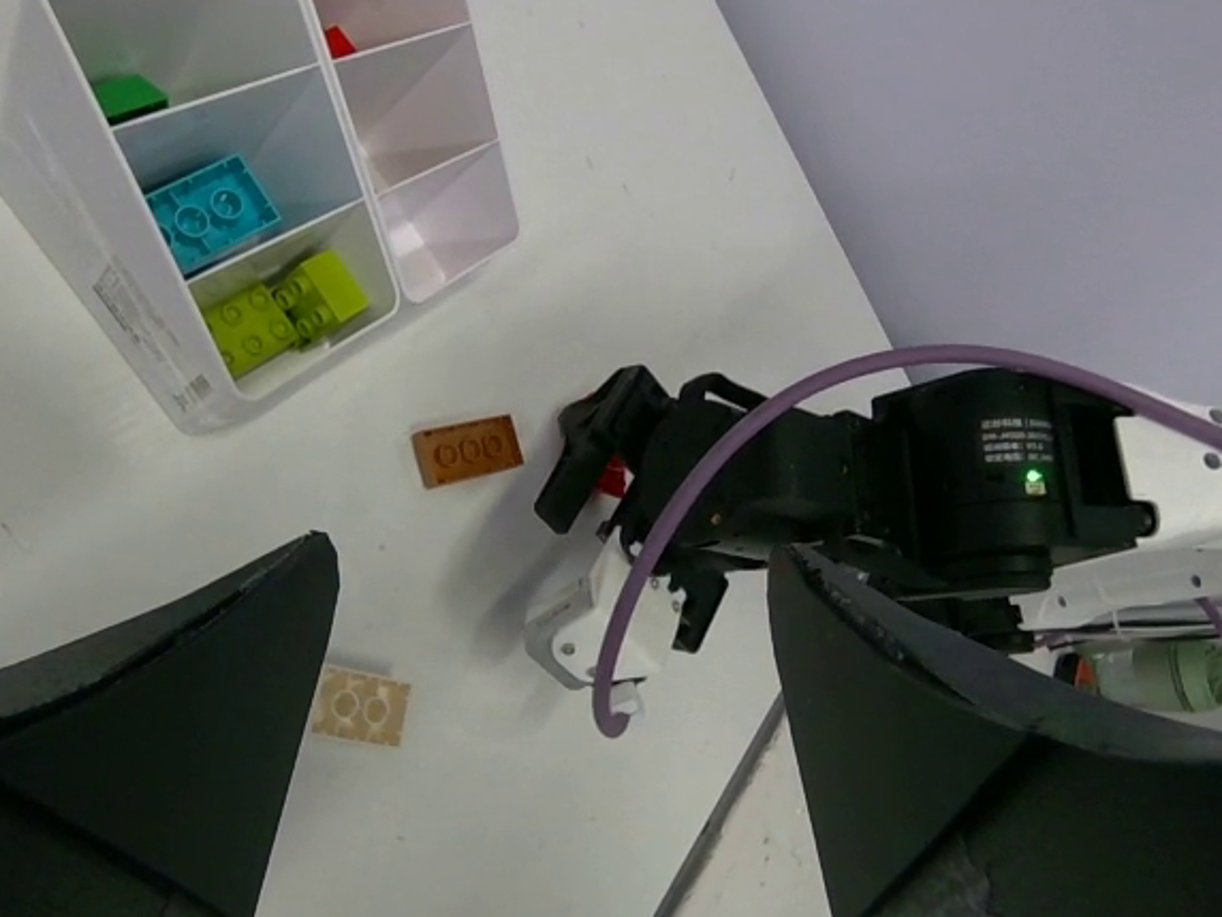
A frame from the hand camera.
Prompt: Does the orange brick @ [460, 452] measure less than 50 millimeters from side to side? True or false?
Response: true

Prompt: Let me know the depth of the orange brick @ [460, 452].
Response: 466 millimeters

